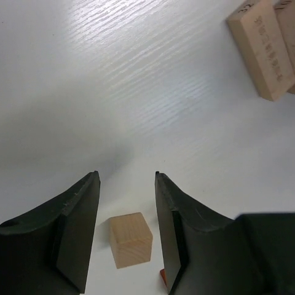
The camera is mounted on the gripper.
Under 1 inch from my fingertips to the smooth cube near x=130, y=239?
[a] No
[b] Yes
[a]

